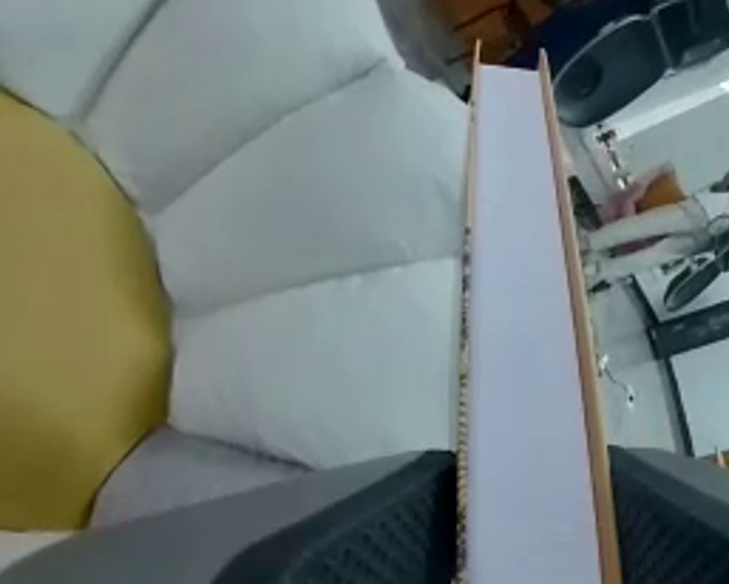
**Along the viewing direction, how far away is the spot at 219,219?
Options: 26.1 inches | 36.9 inches | 18.5 inches | 13.1 inches**
18.5 inches

**distance from camera to the spot at 194,381?
Options: 8.2 inches | 3.8 inches | 1.7 inches | 17.6 inches**
17.6 inches

**What's the z-distance of the spot at 622,1 from the camera?
Options: 42.7 inches | 175.0 inches | 354.5 inches | 86.4 inches**
42.7 inches

